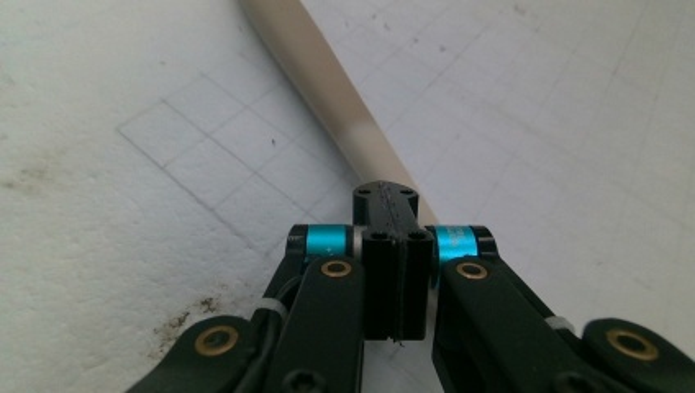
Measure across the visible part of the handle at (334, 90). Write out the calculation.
Actual span ≈ 2.0 cm
Edge pixels: (309, 107), (350, 80)
Span in pixels = √((350 − 309)² + (107 − 80)²) = 49 px
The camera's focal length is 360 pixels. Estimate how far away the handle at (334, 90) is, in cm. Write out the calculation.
Distance from the camera = focal length × actual span / span in pixels = 360 × 2.0 / 49 = 14.7 cm
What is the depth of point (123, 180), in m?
0.116
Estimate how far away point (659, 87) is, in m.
0.196
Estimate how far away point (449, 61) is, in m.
0.176
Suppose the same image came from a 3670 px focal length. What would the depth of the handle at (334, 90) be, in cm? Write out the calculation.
Distance from the camera = focal length × actual span / span in pixels = 3670 × 2.0 / 49 = 149.8 cm
